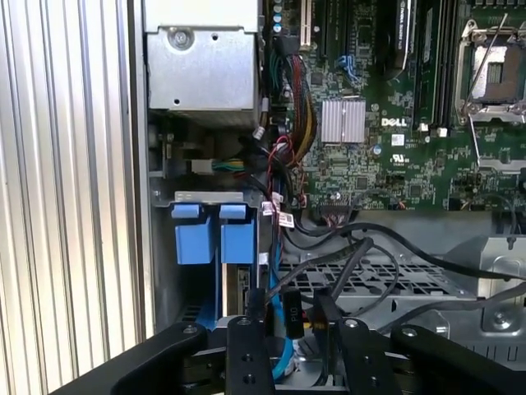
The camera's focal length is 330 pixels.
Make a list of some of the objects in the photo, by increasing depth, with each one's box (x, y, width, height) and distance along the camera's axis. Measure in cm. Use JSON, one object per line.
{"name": "blue cable", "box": [270, 242, 23, 138], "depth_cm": 21.6}
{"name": "black cable", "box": [377, 282, 149, 52], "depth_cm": 24.3}
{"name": "black RAM slot", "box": [434, 0, 25, 128], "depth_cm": 32.1}
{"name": "black RAM slot", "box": [315, 0, 17, 59], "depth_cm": 32.2}
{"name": "black RAM slot", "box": [339, 0, 14, 56], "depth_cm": 32.3}
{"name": "silver heatsink", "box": [321, 100, 45, 44], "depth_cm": 33.1}
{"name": "CPU socket", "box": [455, 20, 71, 104], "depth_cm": 33.2}
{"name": "green motherboard", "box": [301, 0, 225, 211], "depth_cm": 34.2}
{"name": "corrugated metal panel", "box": [0, 0, 141, 395], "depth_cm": 37.5}

